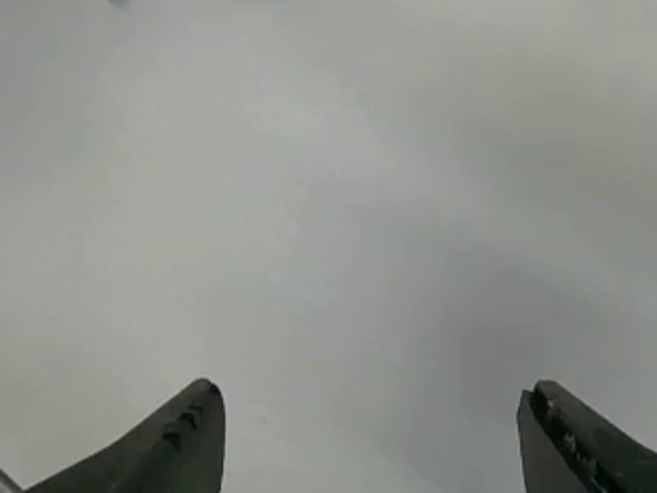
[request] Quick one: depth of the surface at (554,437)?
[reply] It's roughly 4.7 in from the lens.
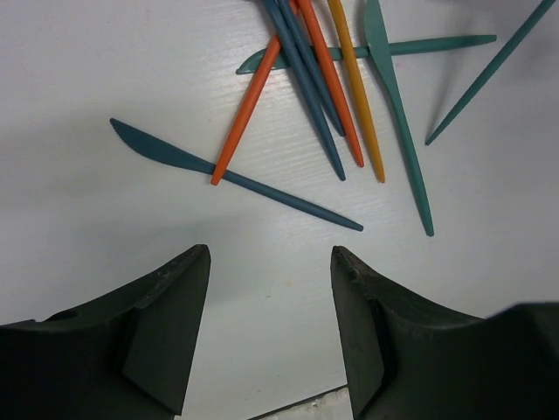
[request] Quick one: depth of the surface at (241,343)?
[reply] It's roughly 10.7 in from the lens.
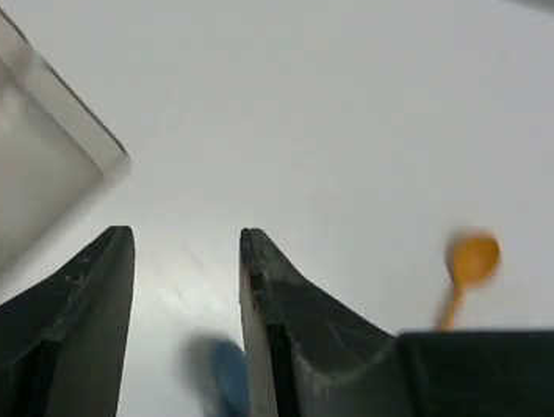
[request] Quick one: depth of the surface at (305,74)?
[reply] It's roughly 17.9 in from the lens.
